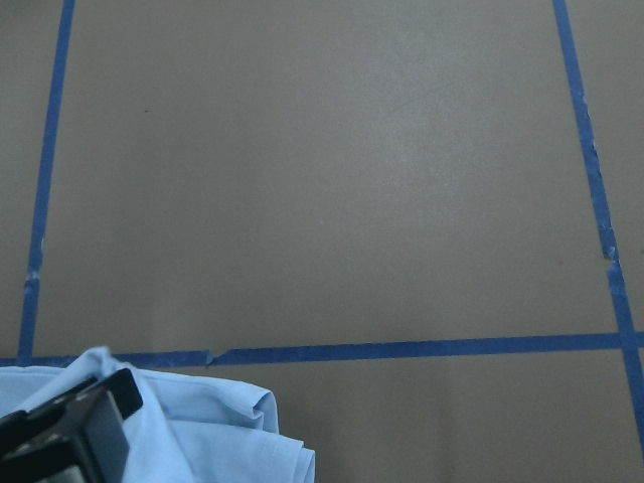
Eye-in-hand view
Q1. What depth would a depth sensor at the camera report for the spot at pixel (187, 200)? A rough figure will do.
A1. 0.34m

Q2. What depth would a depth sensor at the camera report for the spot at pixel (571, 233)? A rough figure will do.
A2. 0.32m

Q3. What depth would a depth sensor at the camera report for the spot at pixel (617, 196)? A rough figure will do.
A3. 0.32m

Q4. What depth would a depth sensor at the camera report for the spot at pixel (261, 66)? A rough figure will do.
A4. 0.37m

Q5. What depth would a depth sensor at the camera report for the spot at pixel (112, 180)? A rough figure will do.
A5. 0.34m

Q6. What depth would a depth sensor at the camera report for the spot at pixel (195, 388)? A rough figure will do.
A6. 0.28m

